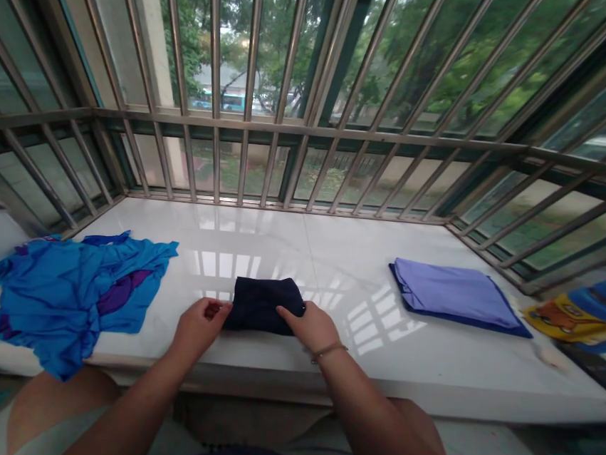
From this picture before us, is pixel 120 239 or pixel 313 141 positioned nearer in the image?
pixel 120 239

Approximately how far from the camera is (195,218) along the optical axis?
1002 mm

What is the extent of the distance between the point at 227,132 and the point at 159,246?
557 mm

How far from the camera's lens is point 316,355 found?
0.417 metres

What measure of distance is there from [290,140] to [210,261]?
1.069 meters

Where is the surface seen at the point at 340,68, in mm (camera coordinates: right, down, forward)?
(103, -594, 614)

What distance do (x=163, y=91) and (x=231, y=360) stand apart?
7.682 ft

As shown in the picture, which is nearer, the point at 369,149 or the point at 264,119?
the point at 264,119

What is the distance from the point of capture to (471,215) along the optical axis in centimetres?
116.0

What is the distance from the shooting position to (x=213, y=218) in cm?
99.9

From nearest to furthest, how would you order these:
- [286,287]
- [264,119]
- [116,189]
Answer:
[286,287], [264,119], [116,189]

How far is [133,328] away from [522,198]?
1294mm

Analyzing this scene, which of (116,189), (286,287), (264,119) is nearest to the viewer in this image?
(286,287)

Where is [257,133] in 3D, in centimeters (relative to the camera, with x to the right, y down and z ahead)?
(-15.7, -43.2, 71.9)

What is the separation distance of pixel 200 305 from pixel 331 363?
272 millimetres

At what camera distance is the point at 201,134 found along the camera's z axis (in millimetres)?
690

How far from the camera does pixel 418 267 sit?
787 millimetres

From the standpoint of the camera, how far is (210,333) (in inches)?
16.74

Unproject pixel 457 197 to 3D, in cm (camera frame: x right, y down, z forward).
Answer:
(61.7, -17.2, 106.9)

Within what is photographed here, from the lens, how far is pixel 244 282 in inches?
21.56

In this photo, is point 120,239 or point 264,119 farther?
point 264,119

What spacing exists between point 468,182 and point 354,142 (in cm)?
53.8

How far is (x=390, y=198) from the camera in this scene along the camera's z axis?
995 mm
